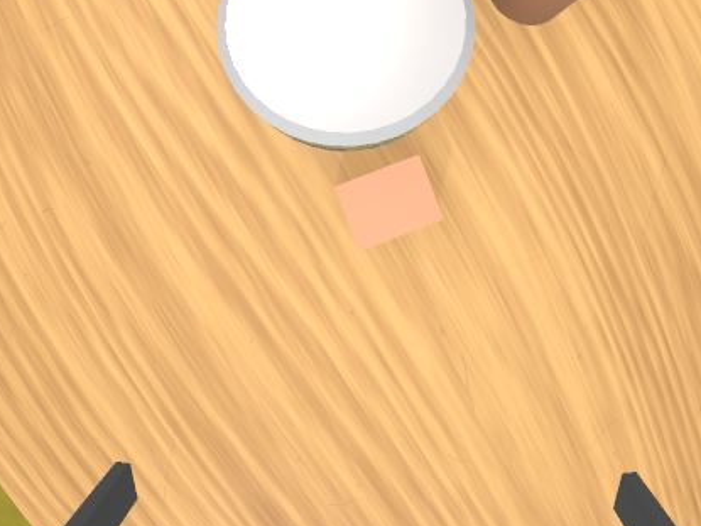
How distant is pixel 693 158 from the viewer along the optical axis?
201 millimetres

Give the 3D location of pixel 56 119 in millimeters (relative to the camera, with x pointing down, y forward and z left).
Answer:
(-61, 200, 122)

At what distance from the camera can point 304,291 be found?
0.210 meters

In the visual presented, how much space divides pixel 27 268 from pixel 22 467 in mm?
102

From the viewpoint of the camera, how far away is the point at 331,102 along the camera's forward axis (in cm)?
16.6

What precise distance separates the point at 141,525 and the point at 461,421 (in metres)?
0.159

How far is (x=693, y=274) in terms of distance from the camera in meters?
0.209

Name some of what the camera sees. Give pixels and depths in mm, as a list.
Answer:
- block (389,202): 187 mm
- can (345,27): 162 mm

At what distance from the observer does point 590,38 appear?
0.639ft

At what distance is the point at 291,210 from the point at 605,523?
21.0 cm

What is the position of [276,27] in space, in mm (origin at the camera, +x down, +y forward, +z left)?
(-75, 162, 24)

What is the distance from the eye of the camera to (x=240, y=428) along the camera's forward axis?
21.9 cm

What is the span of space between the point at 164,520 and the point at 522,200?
21.3cm

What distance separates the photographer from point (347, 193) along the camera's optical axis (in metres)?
0.187

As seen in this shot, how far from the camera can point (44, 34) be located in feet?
0.638
